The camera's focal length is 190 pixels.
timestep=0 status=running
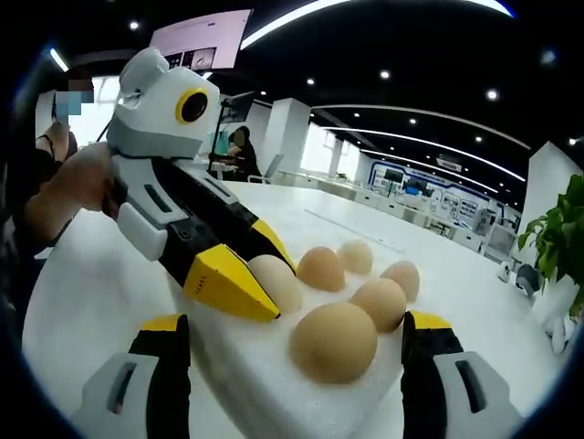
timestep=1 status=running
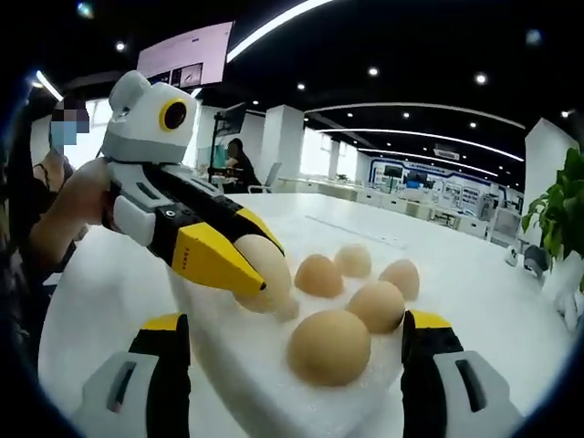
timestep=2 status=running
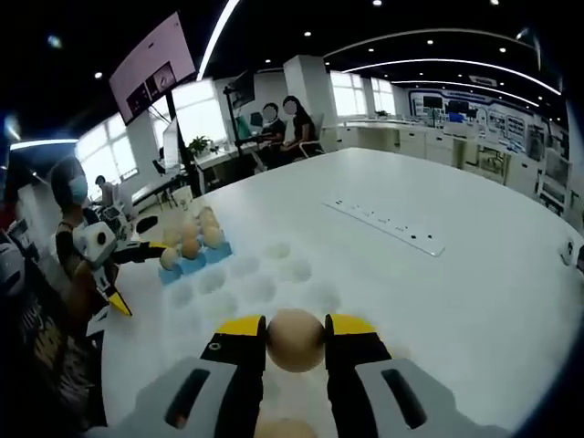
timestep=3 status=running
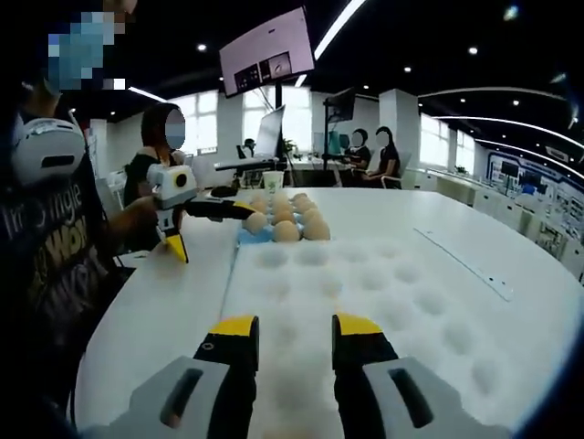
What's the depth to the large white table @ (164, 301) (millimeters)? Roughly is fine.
182 mm
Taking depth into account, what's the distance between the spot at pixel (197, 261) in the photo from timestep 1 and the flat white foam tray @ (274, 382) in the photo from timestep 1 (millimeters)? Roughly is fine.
68 mm
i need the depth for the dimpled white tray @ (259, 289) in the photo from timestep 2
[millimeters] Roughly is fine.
220 mm
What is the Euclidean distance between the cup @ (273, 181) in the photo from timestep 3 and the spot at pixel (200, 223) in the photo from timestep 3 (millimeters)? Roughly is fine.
278 mm
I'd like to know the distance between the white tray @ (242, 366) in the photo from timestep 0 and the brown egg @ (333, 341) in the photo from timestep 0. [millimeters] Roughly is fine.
44 mm
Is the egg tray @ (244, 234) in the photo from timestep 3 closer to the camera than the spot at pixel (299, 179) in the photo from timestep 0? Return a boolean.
true
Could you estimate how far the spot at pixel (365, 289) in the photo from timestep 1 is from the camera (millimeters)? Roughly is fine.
122 mm
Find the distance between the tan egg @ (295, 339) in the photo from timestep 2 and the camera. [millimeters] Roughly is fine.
94 mm
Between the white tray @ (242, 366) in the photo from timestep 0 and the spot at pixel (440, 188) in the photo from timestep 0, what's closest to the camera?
the white tray @ (242, 366) in the photo from timestep 0
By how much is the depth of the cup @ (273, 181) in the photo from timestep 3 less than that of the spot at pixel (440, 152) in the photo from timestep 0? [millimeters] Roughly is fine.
3797 mm
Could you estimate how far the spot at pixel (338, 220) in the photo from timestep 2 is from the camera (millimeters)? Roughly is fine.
382 mm
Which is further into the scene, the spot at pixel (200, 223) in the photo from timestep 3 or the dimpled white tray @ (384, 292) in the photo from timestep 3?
the spot at pixel (200, 223) in the photo from timestep 3
